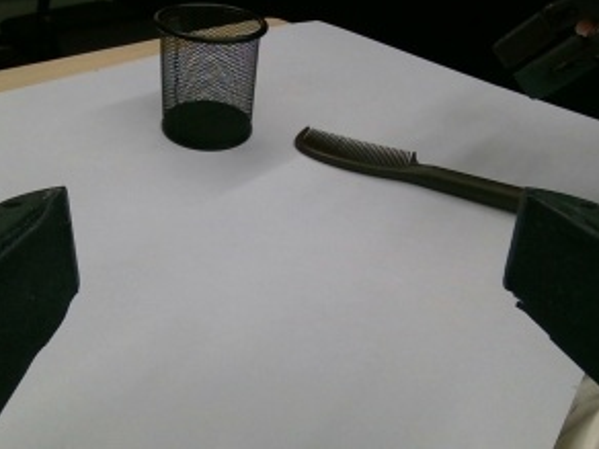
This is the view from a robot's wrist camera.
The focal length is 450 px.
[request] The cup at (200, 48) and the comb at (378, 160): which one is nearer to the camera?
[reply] The cup
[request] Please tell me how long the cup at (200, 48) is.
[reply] 12.6 cm
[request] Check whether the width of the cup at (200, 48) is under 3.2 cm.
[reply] No
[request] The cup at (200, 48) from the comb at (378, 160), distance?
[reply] 17.7 cm
